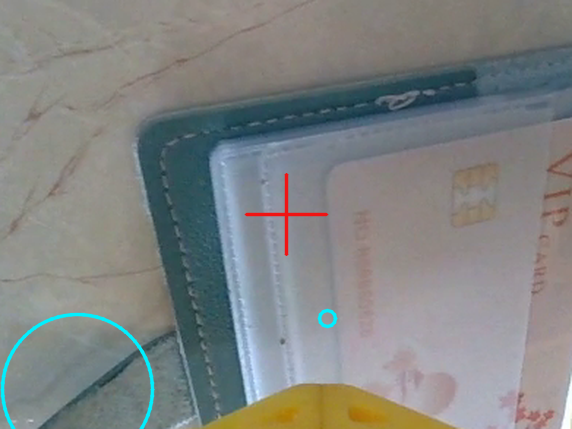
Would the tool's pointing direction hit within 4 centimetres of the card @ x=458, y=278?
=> Yes.
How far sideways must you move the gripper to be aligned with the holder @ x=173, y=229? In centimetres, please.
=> Left by 2.4 centimetres.
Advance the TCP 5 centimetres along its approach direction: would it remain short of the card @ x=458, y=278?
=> No.
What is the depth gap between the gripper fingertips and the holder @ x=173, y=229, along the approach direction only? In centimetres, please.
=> 1.5 centimetres.
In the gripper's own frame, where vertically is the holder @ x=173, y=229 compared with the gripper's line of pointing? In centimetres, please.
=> Up by 2.6 centimetres.
